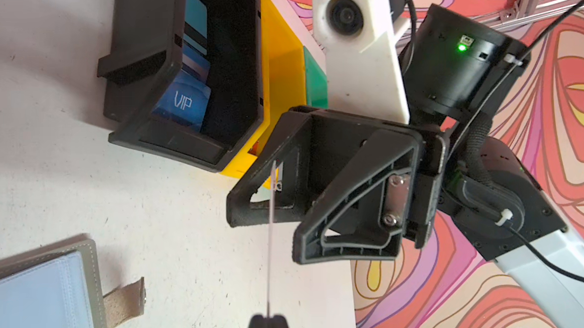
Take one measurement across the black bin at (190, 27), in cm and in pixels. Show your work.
Physical span ~ 13.6 cm
Endpoints: (113, 30), (259, 26)
Apparent span = sqrt((259 - 113)**2 + (30 - 26)**2) = 146 px
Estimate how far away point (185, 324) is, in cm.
29.5
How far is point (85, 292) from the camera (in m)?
0.21
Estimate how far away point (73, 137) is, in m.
0.23
